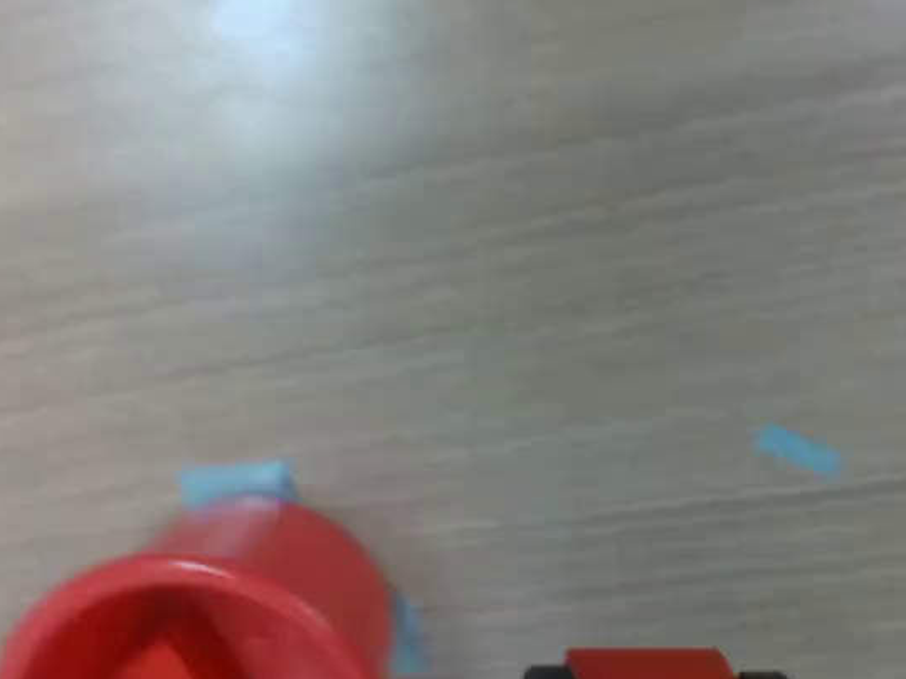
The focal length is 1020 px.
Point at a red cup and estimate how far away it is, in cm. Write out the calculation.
Pixel: (288, 590)
Endpoints: (10, 638), (390, 638)
Span in pixels = 390 - 10 = 380 px
True span ≈ 9.2 cm
Depth = focal length × true span / span in pixels = 1020 × 9.2 / 380 = 24.7 cm
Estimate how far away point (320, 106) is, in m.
0.277
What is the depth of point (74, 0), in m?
0.275
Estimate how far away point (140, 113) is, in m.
0.280
